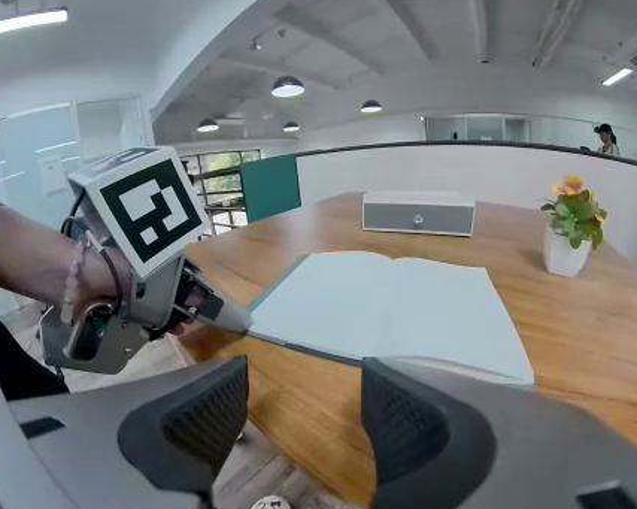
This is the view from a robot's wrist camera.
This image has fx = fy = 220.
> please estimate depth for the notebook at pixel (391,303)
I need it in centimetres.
26.7 centimetres.
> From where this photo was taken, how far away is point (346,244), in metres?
0.472 metres.
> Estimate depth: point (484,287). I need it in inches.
10.9 inches.
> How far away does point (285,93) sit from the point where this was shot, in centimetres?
328.4 centimetres.
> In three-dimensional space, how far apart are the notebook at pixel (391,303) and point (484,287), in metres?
0.141 metres.
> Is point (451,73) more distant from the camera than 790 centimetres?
No.
